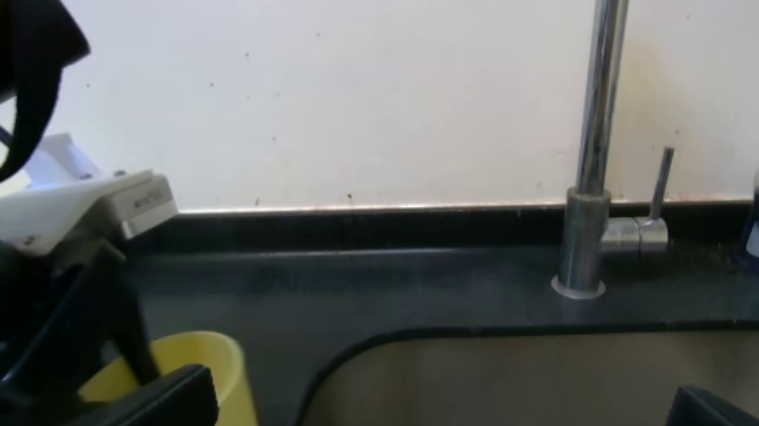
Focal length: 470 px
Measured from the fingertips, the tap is 12.7 in away.
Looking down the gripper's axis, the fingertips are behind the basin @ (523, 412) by 6.7 in.
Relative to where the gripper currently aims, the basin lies 2.2 in to the right and 7.8 in down.
